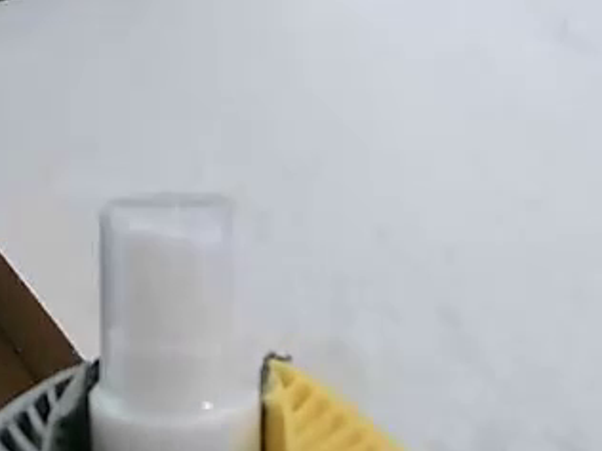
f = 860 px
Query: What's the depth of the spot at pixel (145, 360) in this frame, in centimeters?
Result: 10.7 centimeters
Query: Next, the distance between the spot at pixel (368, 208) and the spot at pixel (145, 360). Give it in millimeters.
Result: 251 millimeters
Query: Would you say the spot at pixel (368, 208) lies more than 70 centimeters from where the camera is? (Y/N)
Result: N
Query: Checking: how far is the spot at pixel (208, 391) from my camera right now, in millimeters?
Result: 109 millimeters
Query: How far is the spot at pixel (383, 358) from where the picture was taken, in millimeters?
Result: 314 millimeters
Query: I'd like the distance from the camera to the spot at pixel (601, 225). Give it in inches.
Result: 14.9 inches
